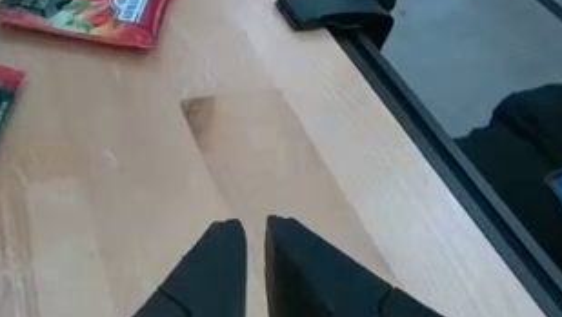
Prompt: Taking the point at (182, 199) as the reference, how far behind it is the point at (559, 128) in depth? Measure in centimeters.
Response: approximately 42.2 centimeters

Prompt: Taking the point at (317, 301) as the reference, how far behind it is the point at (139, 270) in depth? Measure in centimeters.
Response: approximately 11.0 centimeters

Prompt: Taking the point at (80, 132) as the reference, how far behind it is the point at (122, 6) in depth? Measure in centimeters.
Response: approximately 4.8 centimeters

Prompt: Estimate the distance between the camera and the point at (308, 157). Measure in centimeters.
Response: approximately 23.7 centimeters

